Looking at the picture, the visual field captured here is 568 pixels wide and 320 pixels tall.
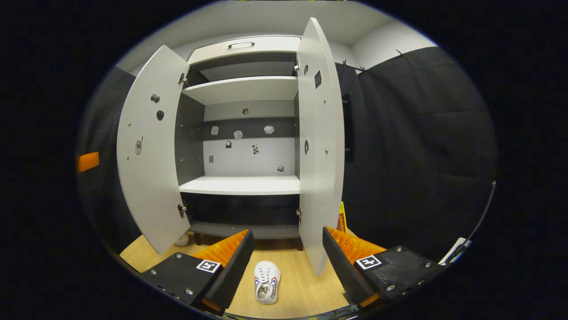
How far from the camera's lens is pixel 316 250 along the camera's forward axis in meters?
0.277

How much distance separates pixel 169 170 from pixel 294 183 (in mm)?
491

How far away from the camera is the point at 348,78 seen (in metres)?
0.882

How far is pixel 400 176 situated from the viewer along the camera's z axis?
27.28 inches

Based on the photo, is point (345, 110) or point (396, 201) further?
point (345, 110)

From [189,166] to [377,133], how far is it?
3.950ft

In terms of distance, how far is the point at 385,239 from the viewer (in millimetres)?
706

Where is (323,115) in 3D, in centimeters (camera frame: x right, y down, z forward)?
(7.1, -9.9, 23.9)

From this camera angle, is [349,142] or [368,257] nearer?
[368,257]

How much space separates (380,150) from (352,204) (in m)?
0.512

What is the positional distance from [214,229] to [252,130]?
0.577m

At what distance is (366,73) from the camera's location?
820mm

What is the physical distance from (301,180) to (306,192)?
0.076 metres

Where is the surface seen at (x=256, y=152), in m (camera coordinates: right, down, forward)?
(-0.147, -0.068, 0.730)

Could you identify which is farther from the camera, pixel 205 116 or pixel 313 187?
pixel 205 116

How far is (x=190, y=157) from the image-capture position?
1.842 ft

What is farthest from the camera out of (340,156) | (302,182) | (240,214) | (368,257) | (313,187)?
(240,214)

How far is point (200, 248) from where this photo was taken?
47.3cm

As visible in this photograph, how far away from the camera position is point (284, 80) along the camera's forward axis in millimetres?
456

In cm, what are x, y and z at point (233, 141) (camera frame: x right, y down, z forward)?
(-27.5, -13.6, 71.2)

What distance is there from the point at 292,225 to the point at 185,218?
0.467 m

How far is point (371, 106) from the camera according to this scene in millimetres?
865

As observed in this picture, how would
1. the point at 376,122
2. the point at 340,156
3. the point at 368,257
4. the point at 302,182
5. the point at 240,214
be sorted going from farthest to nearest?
the point at 376,122, the point at 240,214, the point at 302,182, the point at 340,156, the point at 368,257
